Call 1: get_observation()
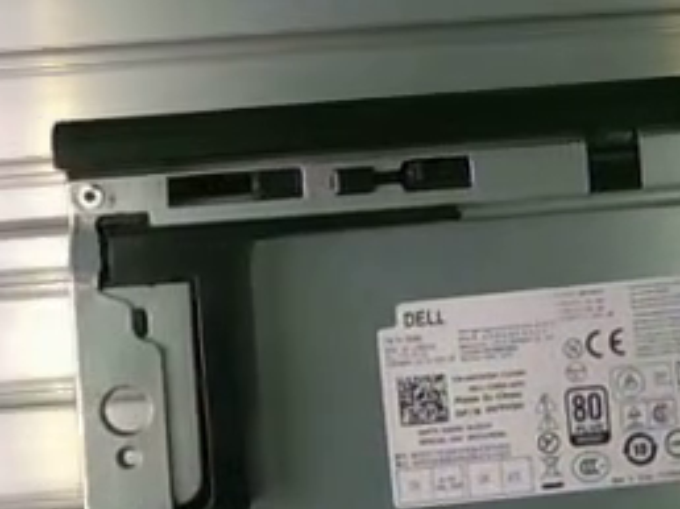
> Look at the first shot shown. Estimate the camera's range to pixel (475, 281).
218 millimeters
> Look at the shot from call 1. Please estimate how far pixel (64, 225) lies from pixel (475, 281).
199 millimeters
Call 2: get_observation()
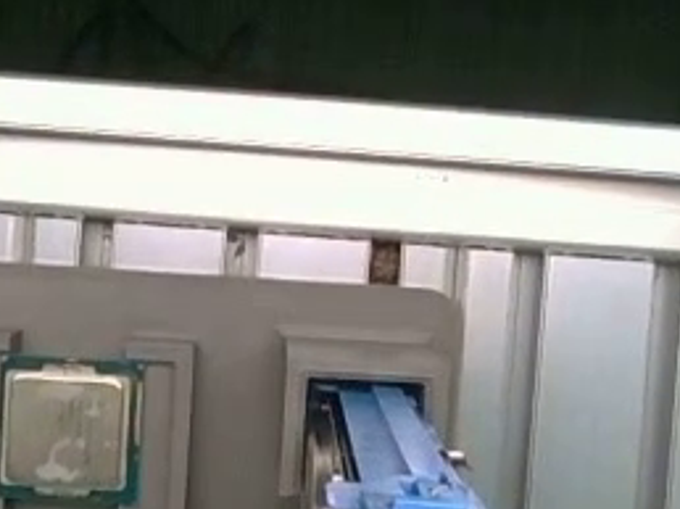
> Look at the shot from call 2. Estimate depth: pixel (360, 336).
278 millimeters
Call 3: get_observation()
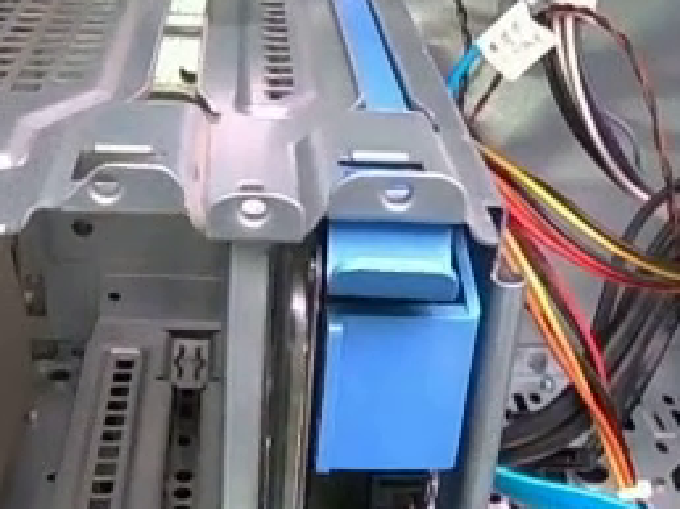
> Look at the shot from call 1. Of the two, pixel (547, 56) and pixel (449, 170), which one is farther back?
pixel (547, 56)
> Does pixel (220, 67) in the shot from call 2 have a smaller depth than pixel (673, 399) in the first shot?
no
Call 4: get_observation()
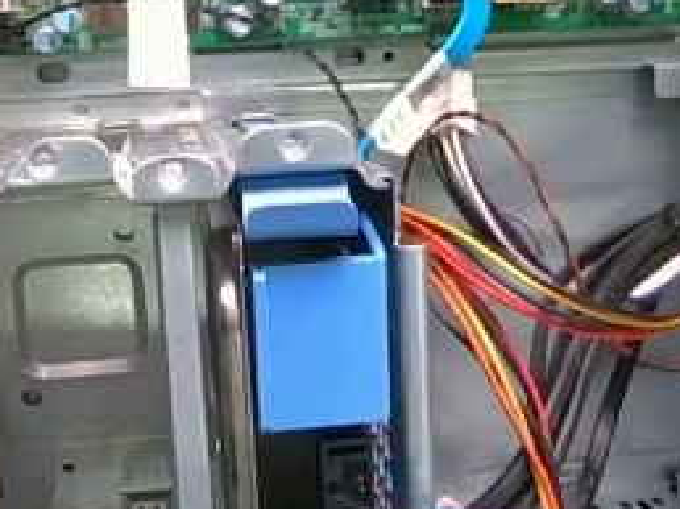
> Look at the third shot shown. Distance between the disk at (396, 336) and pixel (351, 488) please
32 millimeters
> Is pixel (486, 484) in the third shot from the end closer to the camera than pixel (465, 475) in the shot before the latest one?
no
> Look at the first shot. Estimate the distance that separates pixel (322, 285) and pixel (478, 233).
34 millimeters
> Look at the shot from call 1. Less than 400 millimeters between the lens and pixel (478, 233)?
yes
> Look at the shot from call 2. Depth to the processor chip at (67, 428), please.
268 millimeters
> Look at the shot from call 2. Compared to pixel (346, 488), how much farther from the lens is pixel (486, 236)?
131 millimeters
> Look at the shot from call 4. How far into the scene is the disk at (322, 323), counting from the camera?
164 millimeters
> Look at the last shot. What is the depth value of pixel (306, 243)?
162 millimeters
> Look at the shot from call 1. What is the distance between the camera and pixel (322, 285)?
216 millimeters
